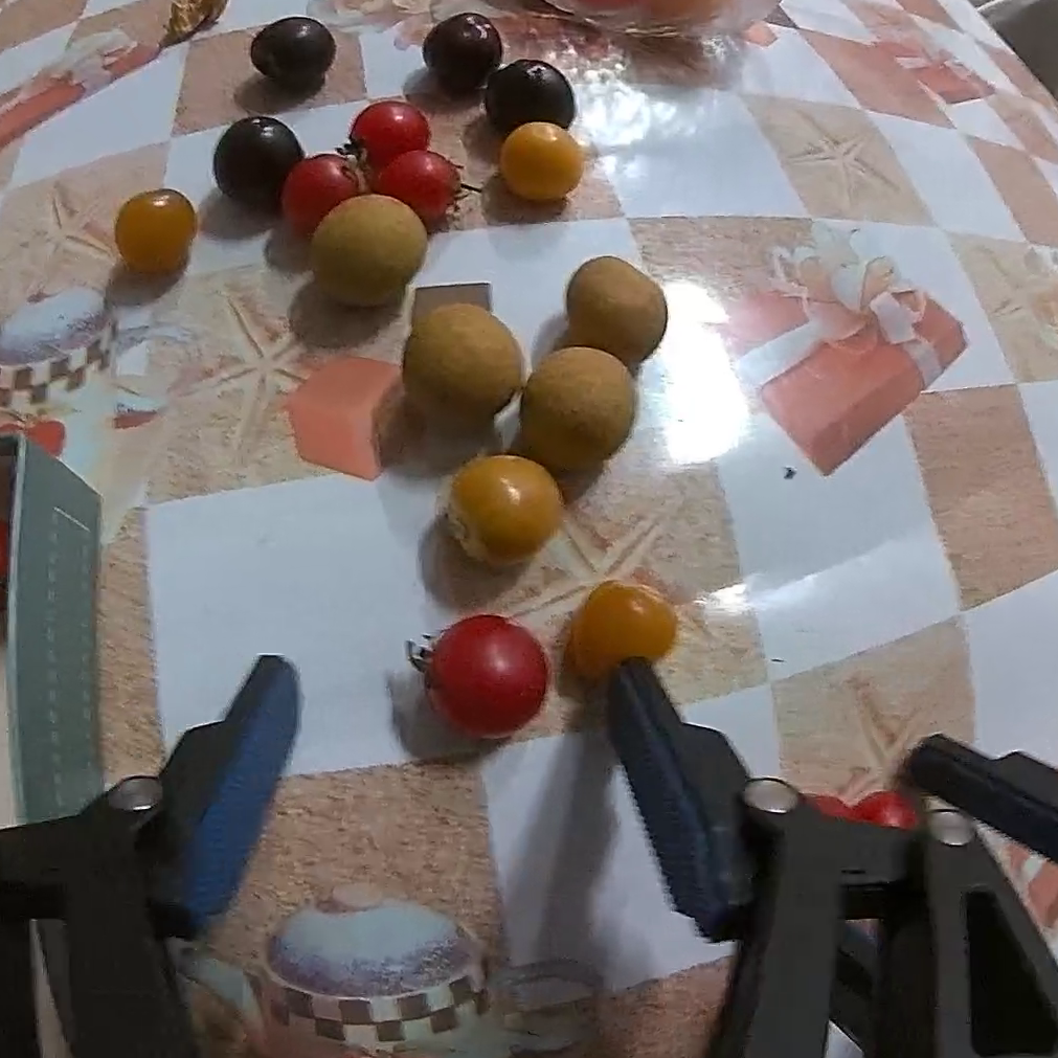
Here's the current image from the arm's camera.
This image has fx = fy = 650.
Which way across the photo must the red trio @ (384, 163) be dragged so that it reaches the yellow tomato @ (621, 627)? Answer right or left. right
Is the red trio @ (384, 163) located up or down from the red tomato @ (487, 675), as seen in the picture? up
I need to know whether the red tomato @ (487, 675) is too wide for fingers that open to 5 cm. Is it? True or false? false
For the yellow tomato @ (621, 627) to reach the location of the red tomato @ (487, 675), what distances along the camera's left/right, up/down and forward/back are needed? left: 2.6 cm, then down: 0.7 cm, then back: 0.7 cm
